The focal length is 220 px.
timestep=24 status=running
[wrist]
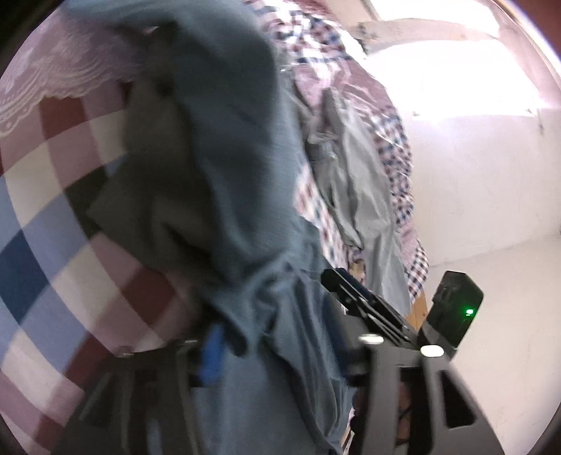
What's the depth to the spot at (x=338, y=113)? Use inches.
It's about 18.9 inches away.

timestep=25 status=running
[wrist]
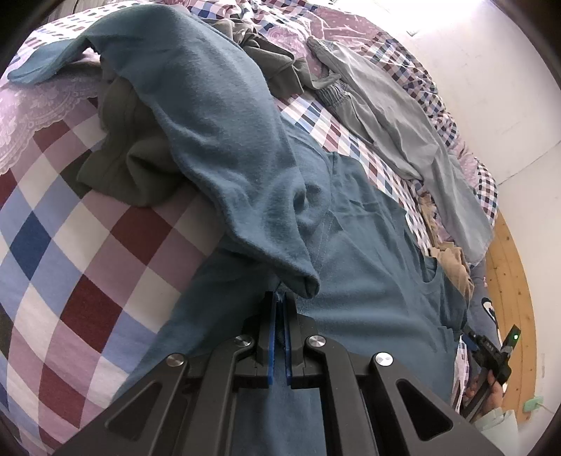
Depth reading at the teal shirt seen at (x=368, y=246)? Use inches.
I'd estimate 9.2 inches.

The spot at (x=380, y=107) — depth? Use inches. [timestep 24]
24.8 inches, roughly.

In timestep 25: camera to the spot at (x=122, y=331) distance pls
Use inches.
The depth is 2.8 inches.

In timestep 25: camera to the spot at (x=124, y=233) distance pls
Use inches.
3.3 inches.

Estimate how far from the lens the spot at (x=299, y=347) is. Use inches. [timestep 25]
Roughly 3.0 inches.

